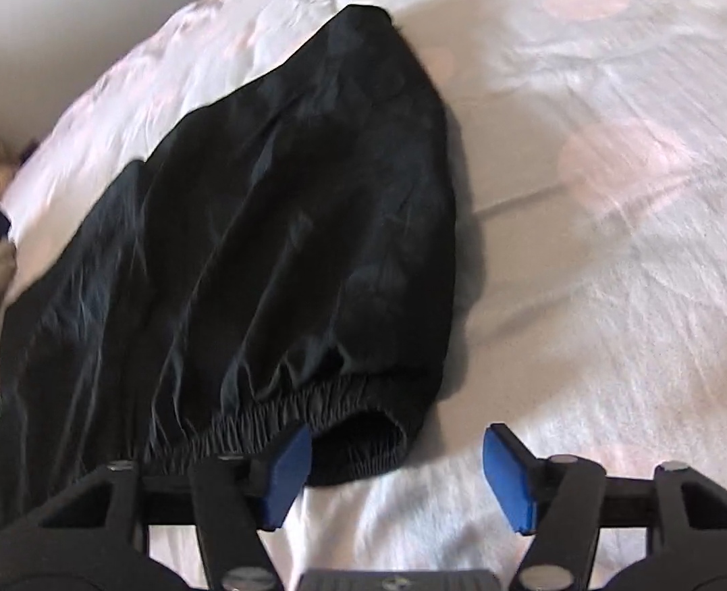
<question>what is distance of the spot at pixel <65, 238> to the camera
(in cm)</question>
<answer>52.7 centimeters.</answer>
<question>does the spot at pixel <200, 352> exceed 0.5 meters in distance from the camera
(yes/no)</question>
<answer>No.</answer>
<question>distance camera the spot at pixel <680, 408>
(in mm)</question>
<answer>The camera is 153 millimeters from the spot at pixel <680, 408>.</answer>
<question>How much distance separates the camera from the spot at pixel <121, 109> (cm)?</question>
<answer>About 68.8 centimeters.</answer>
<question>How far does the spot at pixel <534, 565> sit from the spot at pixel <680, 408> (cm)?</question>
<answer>Looks like 13.1 centimeters.</answer>
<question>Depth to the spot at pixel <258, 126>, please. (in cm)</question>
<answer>35.9 centimeters.</answer>
